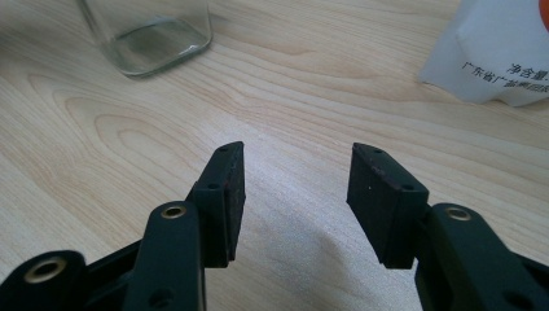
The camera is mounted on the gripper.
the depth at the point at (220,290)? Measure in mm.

It's about 109 millimeters away.

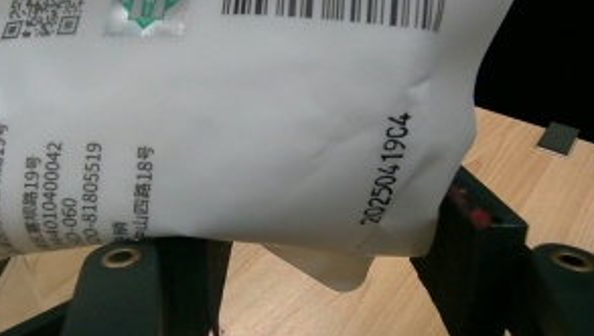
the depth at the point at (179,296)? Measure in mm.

It's about 67 millimeters away.

